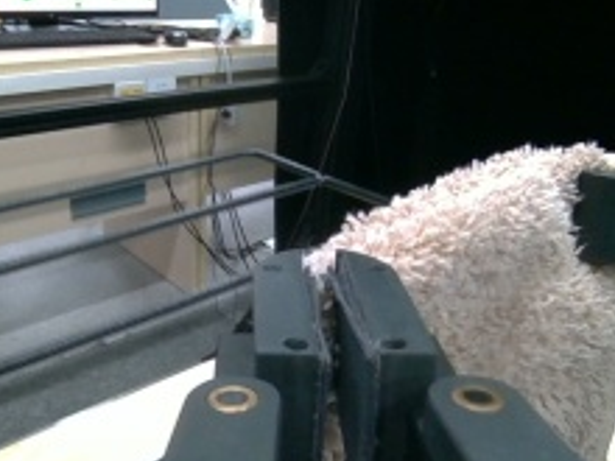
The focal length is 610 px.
the towel at <504, 255> range from camera (meters) = 0.16
farther one between the spot at pixel <599, 107> and the spot at pixel <334, 163> = spot at pixel <334, 163>
distance the towel at <504, 255> to the spot at pixel <599, 107> (meters) = 1.18
range to the spot at pixel <409, 227> (meters) = 0.15
straight-line distance the spot at pixel <258, 227> to the spot at pixel <334, 163> (meters) = 0.63
the spot at pixel <258, 227> vs the spot at pixel <132, 356> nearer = spot at pixel <132, 356>
the spot at pixel <205, 34> z-depth (meters) = 1.67
